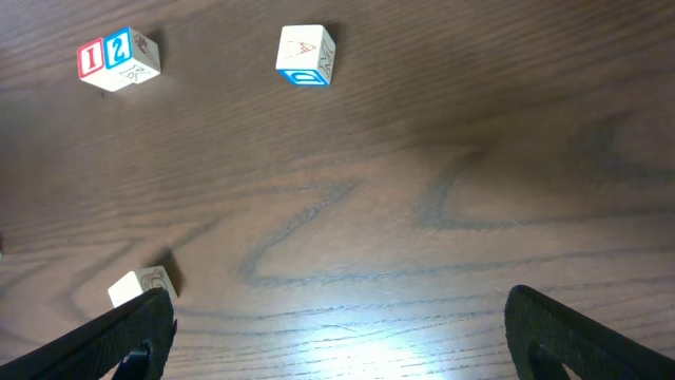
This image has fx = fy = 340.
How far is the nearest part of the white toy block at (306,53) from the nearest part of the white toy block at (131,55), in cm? 13
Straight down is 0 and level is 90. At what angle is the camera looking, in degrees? 19
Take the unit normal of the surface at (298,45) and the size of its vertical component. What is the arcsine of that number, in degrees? 88
